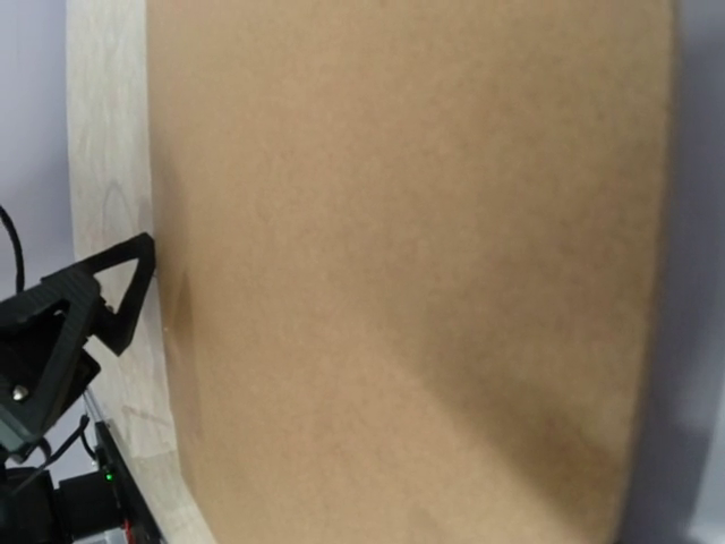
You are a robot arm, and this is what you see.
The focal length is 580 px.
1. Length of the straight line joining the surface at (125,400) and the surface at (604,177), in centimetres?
48.6 centimetres
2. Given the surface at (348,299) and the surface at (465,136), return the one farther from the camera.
the surface at (348,299)
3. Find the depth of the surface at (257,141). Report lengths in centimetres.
20.2 centimetres
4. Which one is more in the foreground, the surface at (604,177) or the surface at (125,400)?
the surface at (604,177)
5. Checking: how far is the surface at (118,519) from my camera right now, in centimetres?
53.0 centimetres
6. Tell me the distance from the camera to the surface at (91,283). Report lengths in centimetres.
24.2 centimetres
